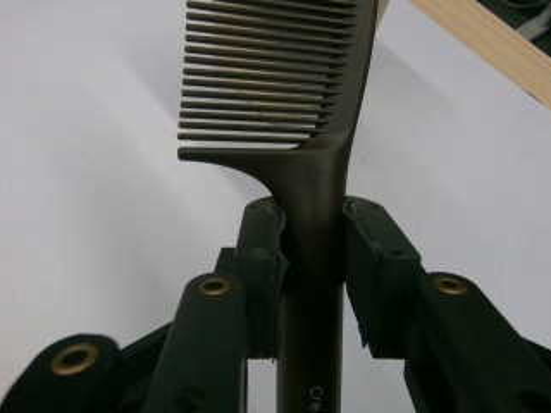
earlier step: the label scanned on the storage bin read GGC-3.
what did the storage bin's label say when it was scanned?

GGC-3

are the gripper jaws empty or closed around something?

closed around something

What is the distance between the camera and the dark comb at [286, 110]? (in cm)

9.8 cm

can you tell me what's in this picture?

a black two-jaw gripper is holding a dark comb by its handle above a plain pale surface.

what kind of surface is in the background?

a plain whitish surface

